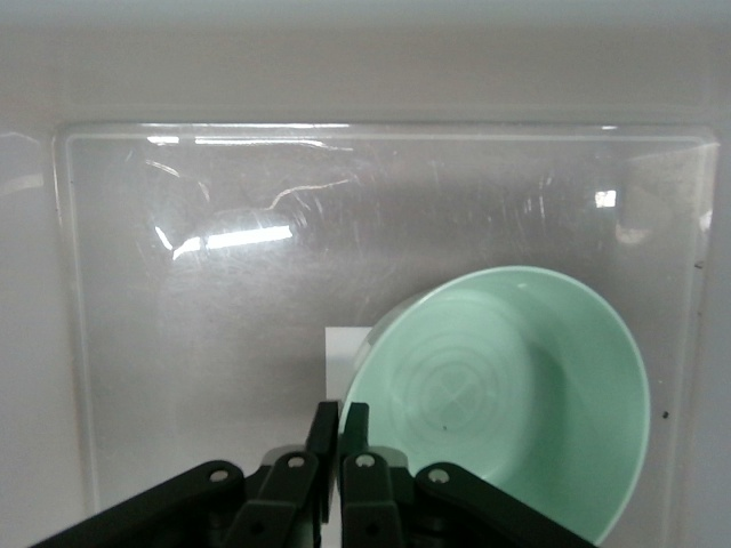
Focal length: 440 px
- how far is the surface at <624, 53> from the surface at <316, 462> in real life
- 20.6 cm
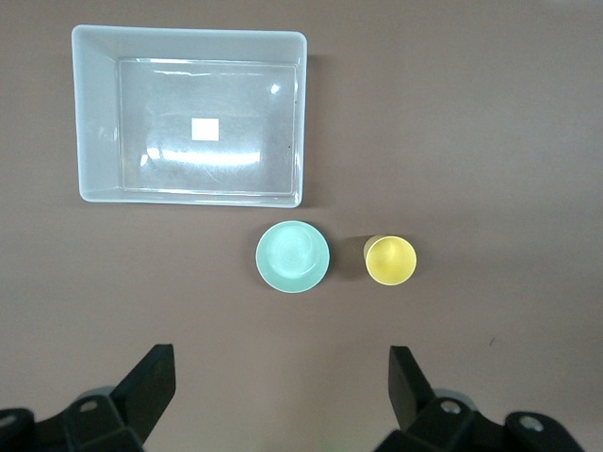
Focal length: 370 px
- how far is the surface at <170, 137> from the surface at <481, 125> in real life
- 52.4 cm
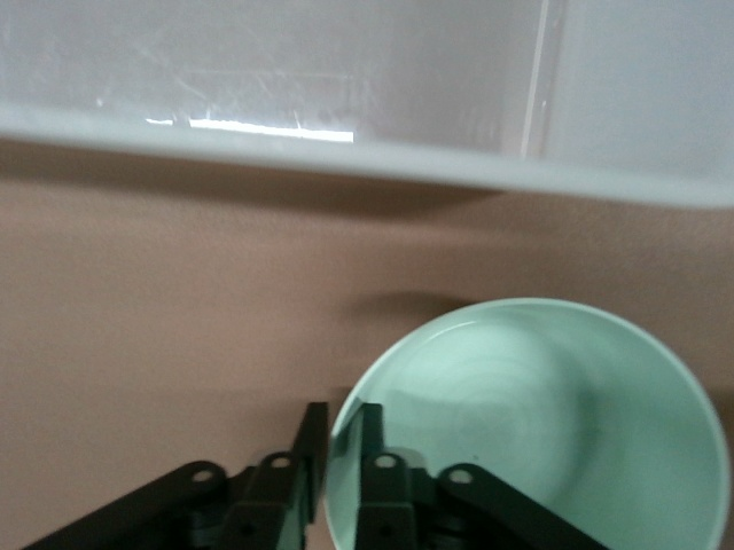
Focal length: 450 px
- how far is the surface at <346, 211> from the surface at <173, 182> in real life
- 6.7 cm
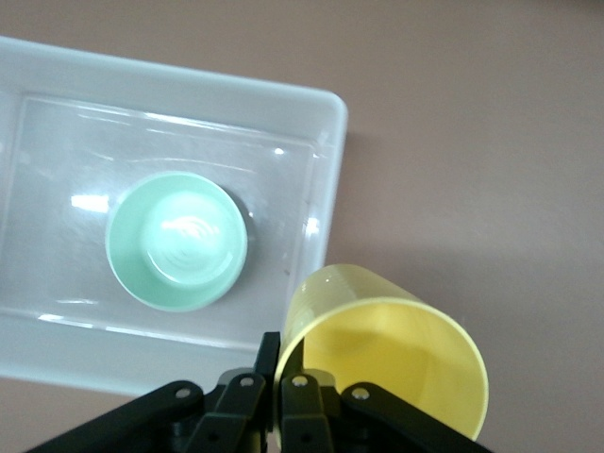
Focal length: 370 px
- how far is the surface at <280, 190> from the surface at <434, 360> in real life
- 23.3 cm
